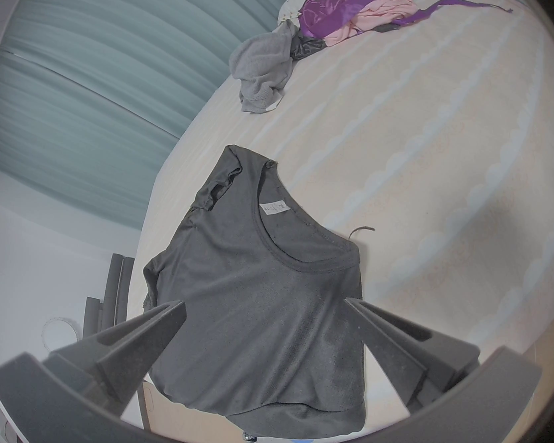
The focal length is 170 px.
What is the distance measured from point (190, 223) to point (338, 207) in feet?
1.085

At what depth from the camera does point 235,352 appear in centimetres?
17.8

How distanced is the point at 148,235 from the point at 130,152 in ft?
4.042

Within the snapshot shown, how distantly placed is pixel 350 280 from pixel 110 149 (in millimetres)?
2085

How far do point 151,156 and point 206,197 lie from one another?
5.334 feet

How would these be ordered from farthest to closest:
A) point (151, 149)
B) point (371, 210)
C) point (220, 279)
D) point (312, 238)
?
point (151, 149) → point (220, 279) → point (312, 238) → point (371, 210)

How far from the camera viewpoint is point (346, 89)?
20.8 centimetres

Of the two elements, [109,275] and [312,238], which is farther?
[109,275]

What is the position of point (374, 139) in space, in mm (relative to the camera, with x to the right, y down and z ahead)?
(107, -87, 163)

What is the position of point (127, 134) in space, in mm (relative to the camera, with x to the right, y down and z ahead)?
(-1349, -800, 1124)

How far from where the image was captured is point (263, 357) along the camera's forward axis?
6.03 inches

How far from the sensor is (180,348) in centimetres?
25.2

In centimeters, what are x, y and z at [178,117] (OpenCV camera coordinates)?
(-84.5, -91.5, 121.4)

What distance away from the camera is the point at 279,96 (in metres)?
0.313

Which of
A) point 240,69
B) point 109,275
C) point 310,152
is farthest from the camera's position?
point 109,275

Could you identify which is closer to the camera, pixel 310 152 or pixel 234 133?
pixel 310 152

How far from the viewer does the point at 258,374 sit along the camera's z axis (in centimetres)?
14.8

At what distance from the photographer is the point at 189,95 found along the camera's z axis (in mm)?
1111

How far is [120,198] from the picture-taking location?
5.225 feet

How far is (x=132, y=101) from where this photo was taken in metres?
0.936

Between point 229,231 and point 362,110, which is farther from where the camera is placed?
point 229,231

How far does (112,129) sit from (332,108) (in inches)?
73.43

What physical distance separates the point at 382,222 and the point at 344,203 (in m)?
0.043
